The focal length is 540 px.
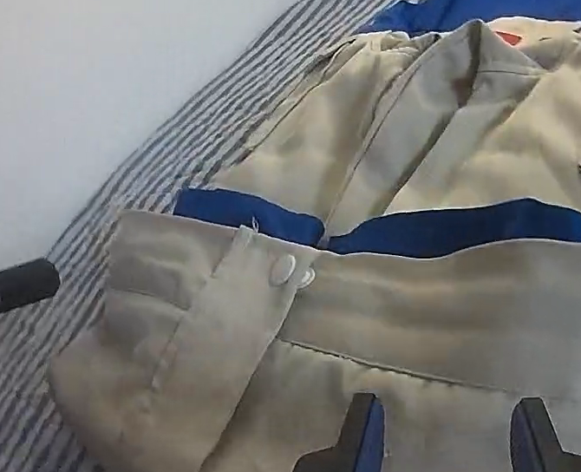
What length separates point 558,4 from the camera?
1.297 feet

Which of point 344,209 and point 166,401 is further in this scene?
point 344,209

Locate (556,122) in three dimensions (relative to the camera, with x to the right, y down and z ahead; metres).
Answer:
(0.142, -0.064, 0.259)

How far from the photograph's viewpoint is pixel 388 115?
0.302m

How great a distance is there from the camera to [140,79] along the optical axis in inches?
24.29

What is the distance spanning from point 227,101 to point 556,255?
490 mm

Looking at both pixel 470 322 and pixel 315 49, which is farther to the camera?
pixel 315 49

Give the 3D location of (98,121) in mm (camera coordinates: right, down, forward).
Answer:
(-233, -132, 587)

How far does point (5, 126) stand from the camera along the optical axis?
510mm

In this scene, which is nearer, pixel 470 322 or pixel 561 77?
pixel 470 322

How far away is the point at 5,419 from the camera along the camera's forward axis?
0.374 metres

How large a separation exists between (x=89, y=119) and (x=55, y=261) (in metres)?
0.167

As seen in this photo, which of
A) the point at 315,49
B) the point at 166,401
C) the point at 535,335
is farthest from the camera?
the point at 315,49

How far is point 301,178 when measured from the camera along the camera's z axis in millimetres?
330

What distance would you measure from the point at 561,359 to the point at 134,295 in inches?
7.82

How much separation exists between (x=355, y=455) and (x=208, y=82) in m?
0.644

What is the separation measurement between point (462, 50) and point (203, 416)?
0.261 meters

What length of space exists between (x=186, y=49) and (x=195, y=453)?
0.565 meters

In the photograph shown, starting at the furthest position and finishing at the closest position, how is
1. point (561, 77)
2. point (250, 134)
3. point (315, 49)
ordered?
point (315, 49), point (250, 134), point (561, 77)

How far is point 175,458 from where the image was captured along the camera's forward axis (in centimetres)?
20.3

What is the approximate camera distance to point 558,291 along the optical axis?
0.526ft

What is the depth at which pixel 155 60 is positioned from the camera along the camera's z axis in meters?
0.626

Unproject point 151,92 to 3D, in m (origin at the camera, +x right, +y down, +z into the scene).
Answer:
(-0.180, -0.175, 0.629)
